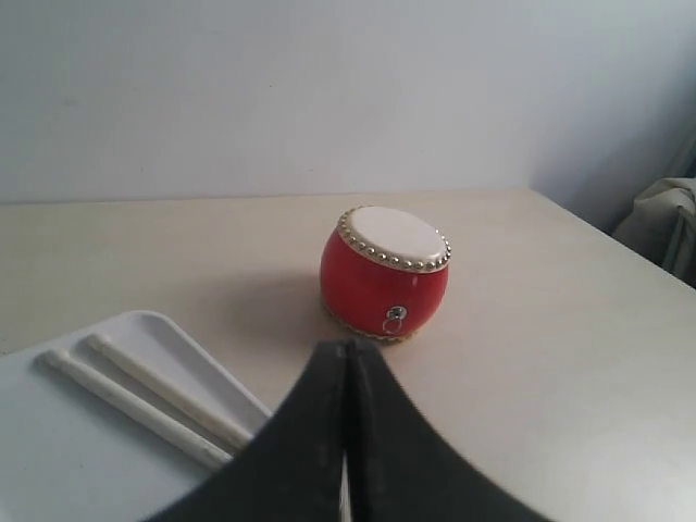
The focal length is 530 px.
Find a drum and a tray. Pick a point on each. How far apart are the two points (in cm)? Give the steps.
Drum: at (383, 285), depth ≈ 50.9 cm
Tray: at (65, 458), depth ≈ 36.6 cm
Gap across the image ≈ 24.8 cm
Depth gap = 50.9 - 36.6 = 14.3 cm
Straight-line distance = √(gap across the image² + depth gap²) = √(24.8² + 14.3²) = 28.6 cm
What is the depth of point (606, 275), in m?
0.829
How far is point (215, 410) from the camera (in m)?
0.430
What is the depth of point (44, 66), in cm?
52.2
